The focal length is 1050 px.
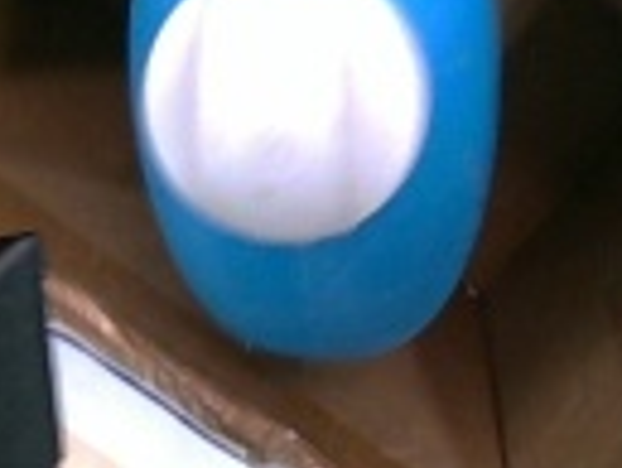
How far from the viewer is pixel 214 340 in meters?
0.192

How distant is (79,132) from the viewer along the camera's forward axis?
236 millimetres

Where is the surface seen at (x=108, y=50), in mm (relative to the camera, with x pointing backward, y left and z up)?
(-291, 55, 50)

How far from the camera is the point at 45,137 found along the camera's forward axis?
22.2cm

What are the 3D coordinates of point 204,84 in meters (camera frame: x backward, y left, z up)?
(-0.121, 0.012, 0.017)

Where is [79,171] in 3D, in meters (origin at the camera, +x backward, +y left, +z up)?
(-0.219, 0.047, 0.013)

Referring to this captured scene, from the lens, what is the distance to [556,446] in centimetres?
21.3

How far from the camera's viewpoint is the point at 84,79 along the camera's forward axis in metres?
0.262

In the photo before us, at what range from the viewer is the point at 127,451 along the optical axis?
37.1cm

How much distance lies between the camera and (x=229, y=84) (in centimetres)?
12.0

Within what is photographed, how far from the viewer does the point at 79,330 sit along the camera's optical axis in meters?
0.174

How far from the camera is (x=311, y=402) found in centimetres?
19.7
